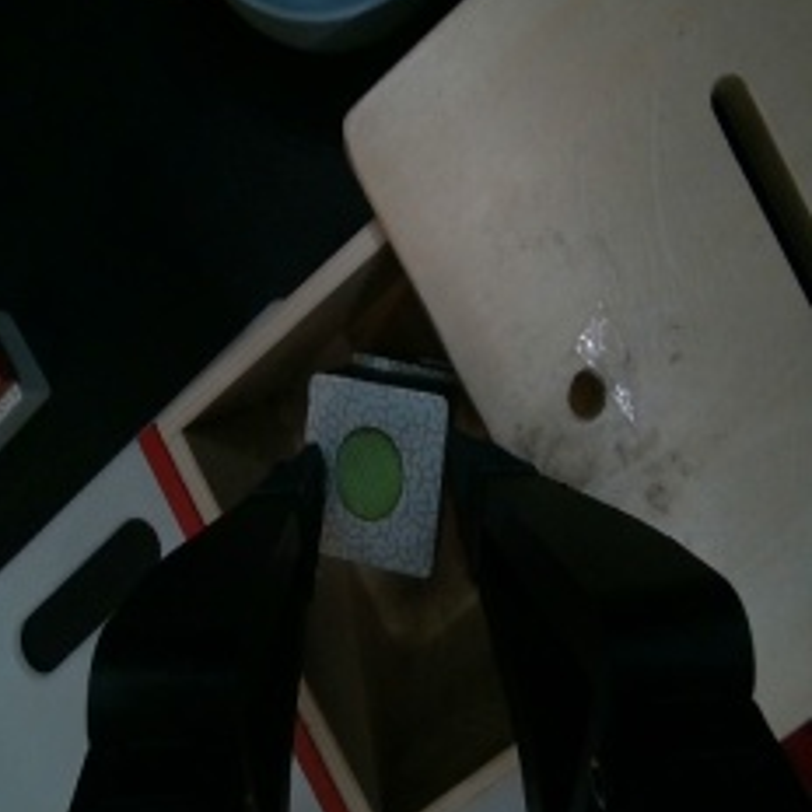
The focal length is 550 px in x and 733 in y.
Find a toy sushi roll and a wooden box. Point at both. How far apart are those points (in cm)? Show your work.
Toy sushi roll: pixel (376, 470), depth ≈ 13.3 cm
Wooden box: pixel (582, 194), depth ≈ 13.8 cm
Offset across the image ≈ 7.4 cm
Depth offset = 13.8 - 13.3 = 0.5 cm
Total distance = √(offset across the image² + depth offset²) = √(7.4² + 0.5²) = 7.4 cm
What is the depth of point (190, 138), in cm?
24.7
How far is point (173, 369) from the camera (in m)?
0.25
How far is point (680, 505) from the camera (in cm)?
13.8
